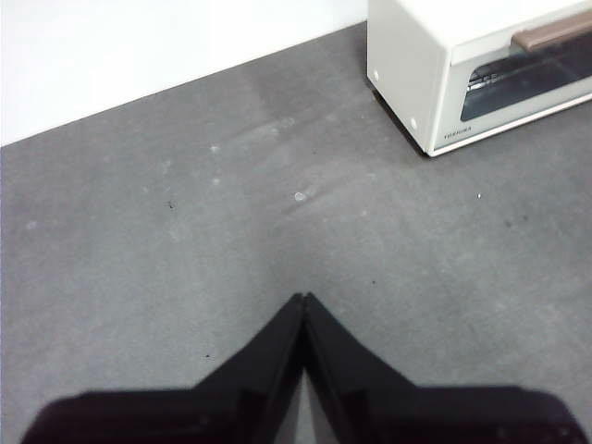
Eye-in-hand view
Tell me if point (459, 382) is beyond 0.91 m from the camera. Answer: Nope
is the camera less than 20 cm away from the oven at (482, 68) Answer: Nope
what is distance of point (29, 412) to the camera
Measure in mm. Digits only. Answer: 485
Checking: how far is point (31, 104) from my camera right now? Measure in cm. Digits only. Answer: 71.6
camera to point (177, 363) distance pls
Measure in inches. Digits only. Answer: 19.5
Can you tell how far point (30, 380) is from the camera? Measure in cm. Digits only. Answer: 50.6
